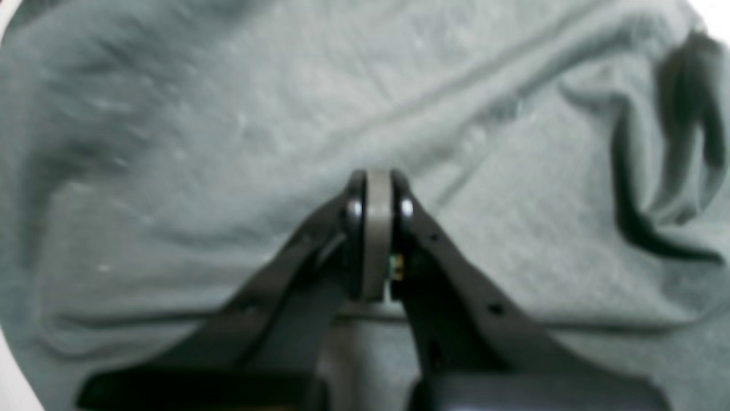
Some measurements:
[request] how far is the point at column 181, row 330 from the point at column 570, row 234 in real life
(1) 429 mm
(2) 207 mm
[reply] 2
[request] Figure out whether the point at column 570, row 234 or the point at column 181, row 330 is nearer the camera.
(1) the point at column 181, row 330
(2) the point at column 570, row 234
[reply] 1
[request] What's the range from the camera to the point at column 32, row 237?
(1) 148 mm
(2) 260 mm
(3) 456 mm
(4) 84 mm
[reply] 1
